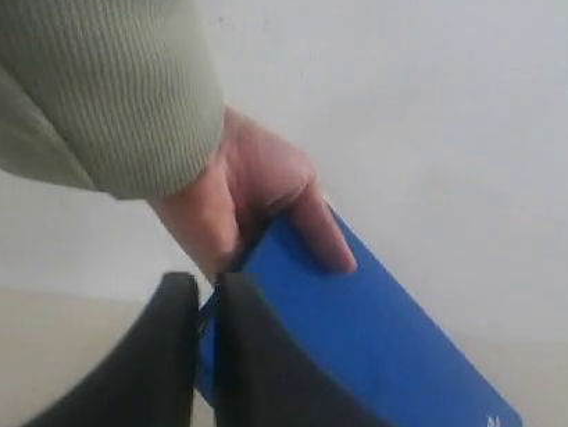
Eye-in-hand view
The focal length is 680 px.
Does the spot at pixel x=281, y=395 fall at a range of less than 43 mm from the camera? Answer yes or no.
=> no
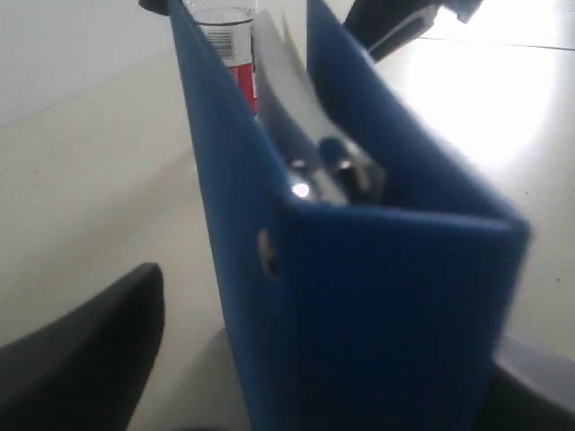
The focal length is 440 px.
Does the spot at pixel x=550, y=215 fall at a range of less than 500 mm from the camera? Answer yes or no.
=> yes
